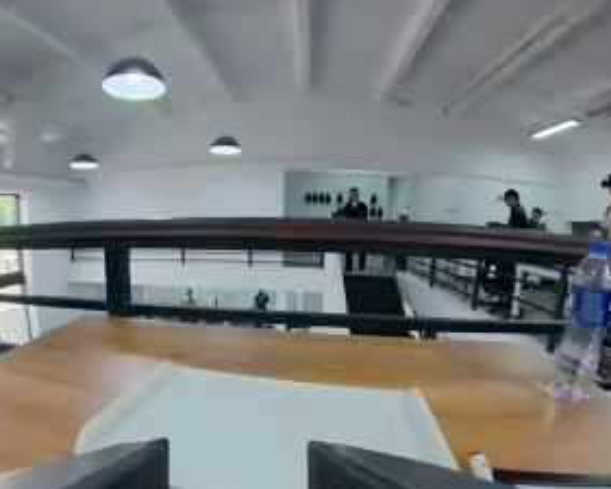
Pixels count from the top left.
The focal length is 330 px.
Is the spot at pixel (438, 400) further away from the camera than the box seen at (262, 429)?
Options: Yes | No
Yes
what depth is the spot at pixel (70, 122) at
Options: 195.0 inches | 96.3 inches | 800.3 inches | 395.0 inches
195.0 inches
what is distance between the spot at pixel (70, 122) and the box seen at (262, 429)
Options: 267.6 inches | 463.5 inches
267.6 inches
Depth of the spot at pixel (377, 233) from the viewer?
Options: 29.5 inches | 17.2 inches | 50.6 inches
29.5 inches
Let me know the depth of the spot at pixel (96, 172).
Options: 237.3 inches | 473.0 inches
237.3 inches
Please tell me the depth of the spot at pixel (425, 418) as seen from the camera.
Options: 5.0 inches | 16.9 inches | 9.2 inches
9.2 inches
Which is more close to camera, the spot at pixel (383, 124) or the spot at pixel (464, 457)?
Options: the spot at pixel (383, 124) | the spot at pixel (464, 457)
the spot at pixel (464, 457)
